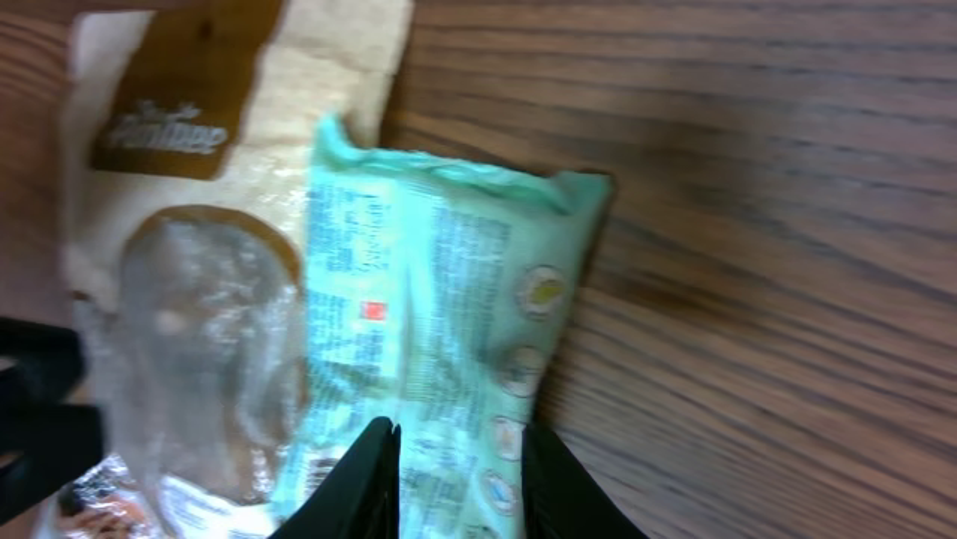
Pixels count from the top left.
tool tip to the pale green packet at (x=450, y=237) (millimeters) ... 46
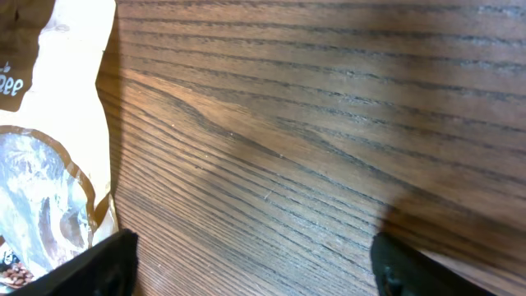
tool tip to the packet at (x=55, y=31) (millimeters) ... 149
